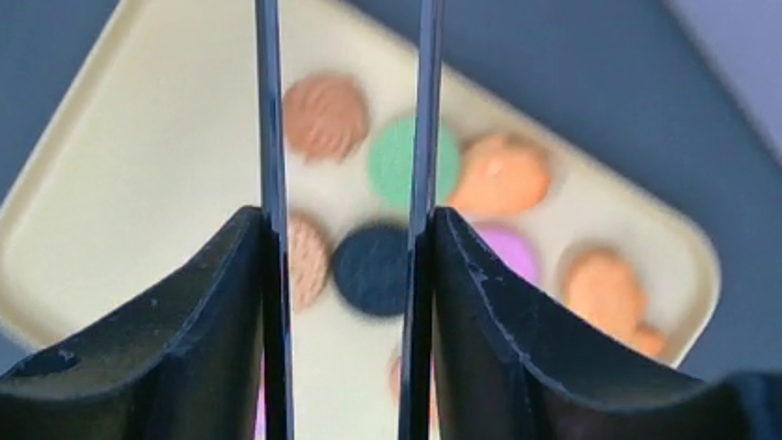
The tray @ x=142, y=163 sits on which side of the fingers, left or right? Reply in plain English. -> From what I can see, left.
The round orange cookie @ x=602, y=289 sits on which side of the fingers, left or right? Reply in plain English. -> From what I can see, right.
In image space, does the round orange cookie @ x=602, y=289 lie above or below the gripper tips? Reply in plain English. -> In the camera image, the round orange cookie @ x=602, y=289 is below the gripper tips.
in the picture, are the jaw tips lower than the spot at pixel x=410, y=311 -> No.
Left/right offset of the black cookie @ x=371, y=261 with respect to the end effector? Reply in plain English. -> Roughly 5 mm to the right for the black cookie @ x=371, y=261.
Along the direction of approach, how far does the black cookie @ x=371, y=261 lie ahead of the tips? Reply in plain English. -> 87 mm ahead.
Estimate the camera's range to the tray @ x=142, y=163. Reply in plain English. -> The depth is 355 mm.
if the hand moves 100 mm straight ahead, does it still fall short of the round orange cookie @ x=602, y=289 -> no
